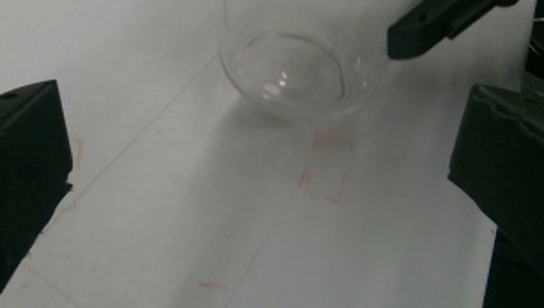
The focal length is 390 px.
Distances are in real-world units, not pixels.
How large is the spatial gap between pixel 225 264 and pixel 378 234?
0.278 ft

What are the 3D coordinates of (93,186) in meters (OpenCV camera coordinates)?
(-0.094, 0.017, 0.195)

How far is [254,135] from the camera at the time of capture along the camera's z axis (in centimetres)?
23.3

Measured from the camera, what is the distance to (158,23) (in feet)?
0.88

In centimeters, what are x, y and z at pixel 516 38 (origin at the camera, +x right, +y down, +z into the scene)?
(20.8, -10.0, 34.2)

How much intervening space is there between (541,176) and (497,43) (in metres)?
0.31

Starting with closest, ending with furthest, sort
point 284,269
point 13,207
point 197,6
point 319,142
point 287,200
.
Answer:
point 13,207 < point 284,269 < point 287,200 < point 319,142 < point 197,6

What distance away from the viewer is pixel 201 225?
0.20 m

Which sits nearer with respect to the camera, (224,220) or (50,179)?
(50,179)

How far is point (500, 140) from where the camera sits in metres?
0.08

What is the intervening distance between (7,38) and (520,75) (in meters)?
0.38

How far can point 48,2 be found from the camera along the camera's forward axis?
0.26 metres

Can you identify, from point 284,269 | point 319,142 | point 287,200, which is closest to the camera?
point 284,269

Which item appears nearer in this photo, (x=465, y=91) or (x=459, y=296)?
(x=459, y=296)

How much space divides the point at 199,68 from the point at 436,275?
7.28 inches

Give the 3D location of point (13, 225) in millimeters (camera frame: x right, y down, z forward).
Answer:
(-44, 12, 62)

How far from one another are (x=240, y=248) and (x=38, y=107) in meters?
0.14

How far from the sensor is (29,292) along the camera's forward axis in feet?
0.54

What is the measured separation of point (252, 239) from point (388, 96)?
0.475 feet

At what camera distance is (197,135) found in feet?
0.74

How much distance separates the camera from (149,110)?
0.23 meters

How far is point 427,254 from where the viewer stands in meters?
0.22

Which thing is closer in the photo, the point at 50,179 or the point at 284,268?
the point at 50,179
